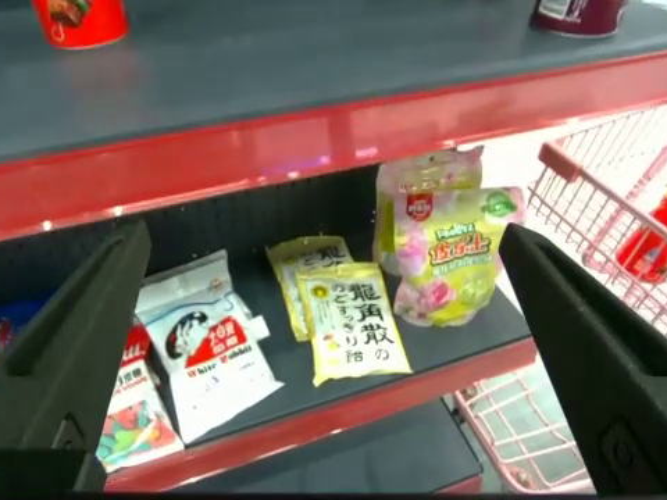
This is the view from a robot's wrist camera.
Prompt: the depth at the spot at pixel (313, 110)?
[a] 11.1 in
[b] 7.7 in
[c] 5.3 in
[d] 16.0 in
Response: a

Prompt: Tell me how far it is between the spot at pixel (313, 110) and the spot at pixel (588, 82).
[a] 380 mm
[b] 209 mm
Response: b

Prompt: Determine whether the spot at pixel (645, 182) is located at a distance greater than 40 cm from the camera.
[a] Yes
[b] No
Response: a

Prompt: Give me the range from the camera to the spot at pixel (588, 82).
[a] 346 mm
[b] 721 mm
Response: a

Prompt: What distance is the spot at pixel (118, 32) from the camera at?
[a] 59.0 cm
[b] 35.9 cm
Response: b

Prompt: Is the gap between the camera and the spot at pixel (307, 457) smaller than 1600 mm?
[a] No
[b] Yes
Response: b

